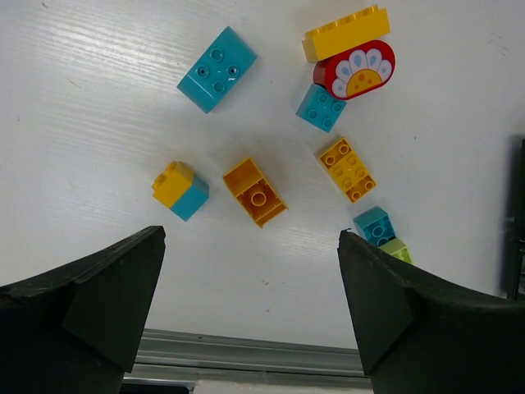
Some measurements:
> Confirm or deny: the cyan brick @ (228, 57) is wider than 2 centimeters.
yes
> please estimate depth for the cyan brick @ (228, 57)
24.2 centimeters
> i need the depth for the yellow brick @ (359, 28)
25.5 centimeters
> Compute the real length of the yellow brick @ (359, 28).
6.9 centimeters
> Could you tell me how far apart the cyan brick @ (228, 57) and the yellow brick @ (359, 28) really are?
10.8 centimeters
